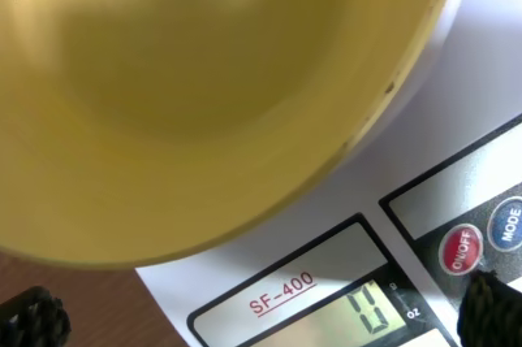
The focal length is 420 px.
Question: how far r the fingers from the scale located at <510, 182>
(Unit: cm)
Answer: 7.3 centimeters

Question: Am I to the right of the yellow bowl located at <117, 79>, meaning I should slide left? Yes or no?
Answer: Yes

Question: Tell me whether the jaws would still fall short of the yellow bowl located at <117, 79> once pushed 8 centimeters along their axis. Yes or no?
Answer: No

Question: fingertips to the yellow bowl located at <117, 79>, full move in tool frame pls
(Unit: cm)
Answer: Left by 3.7 centimeters, up by 4.2 centimeters and forward by 3.8 centimeters

